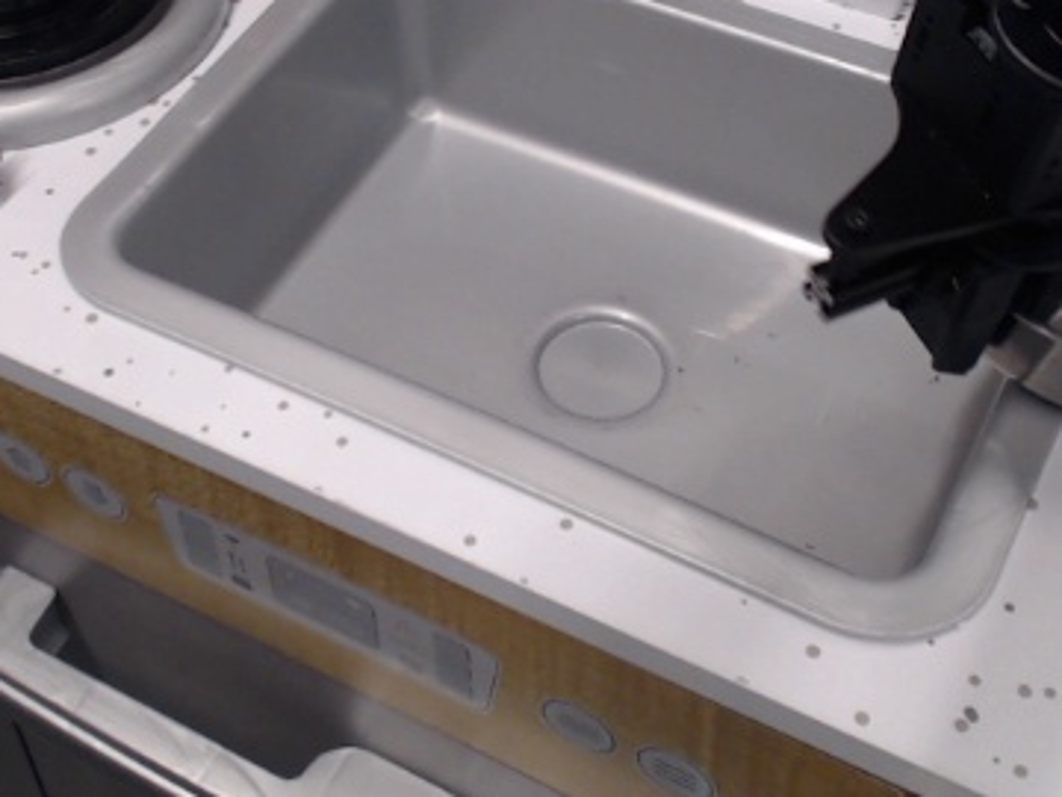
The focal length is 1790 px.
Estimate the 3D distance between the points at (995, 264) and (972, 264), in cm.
0.6
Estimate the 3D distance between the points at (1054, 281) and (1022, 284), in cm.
1.2
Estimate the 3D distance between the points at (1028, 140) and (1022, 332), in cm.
7.9
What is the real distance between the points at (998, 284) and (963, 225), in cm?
2.6
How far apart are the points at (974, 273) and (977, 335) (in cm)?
3.1
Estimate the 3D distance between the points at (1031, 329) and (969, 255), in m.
0.050
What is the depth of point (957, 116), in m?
0.387
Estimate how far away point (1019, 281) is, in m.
0.422
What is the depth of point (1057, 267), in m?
0.406
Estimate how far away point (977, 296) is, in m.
0.397
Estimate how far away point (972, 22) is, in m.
0.371
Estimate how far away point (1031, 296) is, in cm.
41.9
